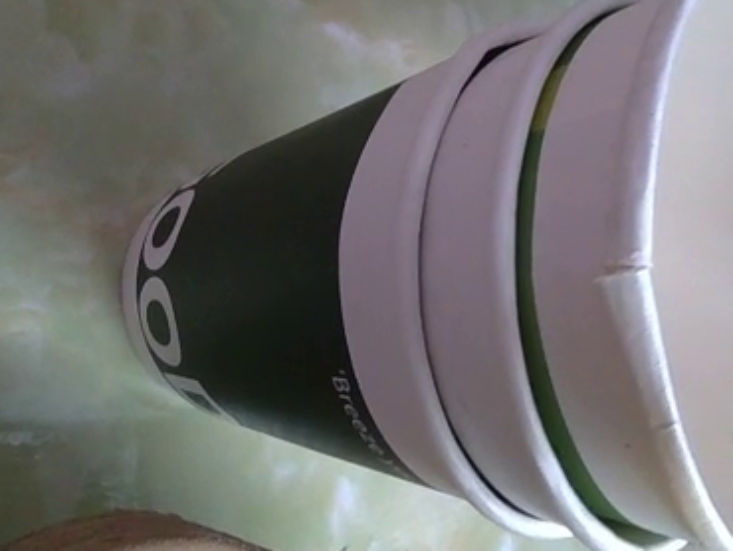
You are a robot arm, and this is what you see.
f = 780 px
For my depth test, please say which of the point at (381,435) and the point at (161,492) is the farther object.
the point at (161,492)
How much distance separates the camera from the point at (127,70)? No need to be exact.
198 millimetres
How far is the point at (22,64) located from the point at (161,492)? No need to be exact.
104 millimetres
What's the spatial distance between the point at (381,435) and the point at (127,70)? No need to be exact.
131 millimetres
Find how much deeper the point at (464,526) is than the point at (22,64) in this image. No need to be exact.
94 millimetres
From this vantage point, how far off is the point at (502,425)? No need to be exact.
87 millimetres
